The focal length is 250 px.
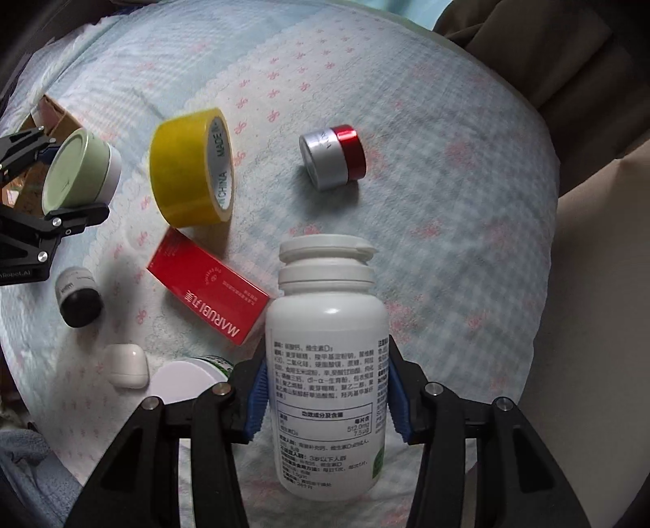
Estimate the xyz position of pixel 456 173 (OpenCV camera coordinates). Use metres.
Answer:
(0.149, -0.119, 0.236)

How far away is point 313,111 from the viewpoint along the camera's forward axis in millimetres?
234

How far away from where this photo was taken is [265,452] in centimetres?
18.4

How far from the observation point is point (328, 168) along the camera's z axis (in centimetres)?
18.9

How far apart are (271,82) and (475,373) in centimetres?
41.0

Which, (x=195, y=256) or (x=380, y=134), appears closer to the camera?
(x=195, y=256)

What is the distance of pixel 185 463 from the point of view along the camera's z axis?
17.2 cm

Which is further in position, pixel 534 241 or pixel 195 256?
pixel 534 241

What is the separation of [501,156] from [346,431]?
0.37m

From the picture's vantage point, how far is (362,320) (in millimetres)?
81

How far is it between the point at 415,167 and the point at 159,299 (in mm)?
293

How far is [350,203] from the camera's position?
222 mm

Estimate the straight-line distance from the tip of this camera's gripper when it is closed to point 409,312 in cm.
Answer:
11.0

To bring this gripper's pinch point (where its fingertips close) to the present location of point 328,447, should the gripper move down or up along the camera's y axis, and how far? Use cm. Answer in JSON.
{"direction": "down", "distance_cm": 2.1}

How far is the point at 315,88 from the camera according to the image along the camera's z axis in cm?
23.9

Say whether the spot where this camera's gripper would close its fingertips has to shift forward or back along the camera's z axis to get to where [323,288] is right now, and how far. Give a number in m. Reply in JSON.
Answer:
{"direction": "back", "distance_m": 0.043}

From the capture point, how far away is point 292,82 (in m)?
0.24

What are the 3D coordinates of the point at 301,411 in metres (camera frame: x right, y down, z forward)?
(-0.008, 0.044, 0.074)

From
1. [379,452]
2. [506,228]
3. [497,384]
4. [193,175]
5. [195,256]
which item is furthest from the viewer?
[506,228]

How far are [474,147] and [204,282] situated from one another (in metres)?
0.34

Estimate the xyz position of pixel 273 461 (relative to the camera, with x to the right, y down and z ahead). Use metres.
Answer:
(-0.048, 0.171, 0.183)

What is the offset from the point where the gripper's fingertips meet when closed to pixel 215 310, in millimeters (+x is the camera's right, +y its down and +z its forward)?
(-80, -13, 38)

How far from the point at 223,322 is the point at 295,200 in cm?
12.5

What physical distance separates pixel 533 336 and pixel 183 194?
406 millimetres

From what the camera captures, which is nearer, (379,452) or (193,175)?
(379,452)

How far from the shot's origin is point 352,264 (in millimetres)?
89

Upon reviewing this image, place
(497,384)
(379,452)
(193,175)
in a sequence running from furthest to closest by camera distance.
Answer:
(497,384), (193,175), (379,452)
